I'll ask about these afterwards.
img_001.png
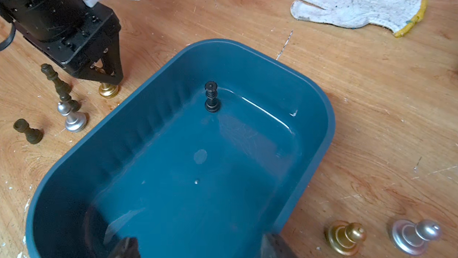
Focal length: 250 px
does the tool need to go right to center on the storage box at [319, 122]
yes

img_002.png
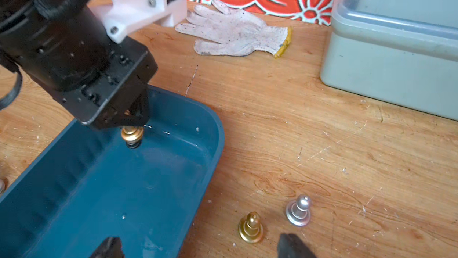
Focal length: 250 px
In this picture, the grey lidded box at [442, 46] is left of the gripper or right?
right

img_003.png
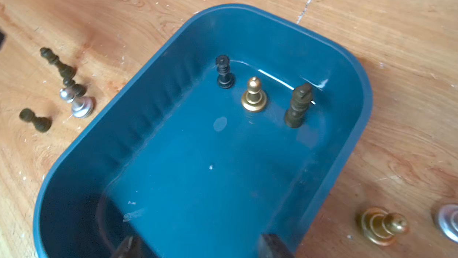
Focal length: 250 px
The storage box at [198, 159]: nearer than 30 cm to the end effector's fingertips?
yes

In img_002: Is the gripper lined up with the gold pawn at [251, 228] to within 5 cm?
no

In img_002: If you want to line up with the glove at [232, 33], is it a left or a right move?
right

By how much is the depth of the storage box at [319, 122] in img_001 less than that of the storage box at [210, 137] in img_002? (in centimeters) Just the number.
6.8

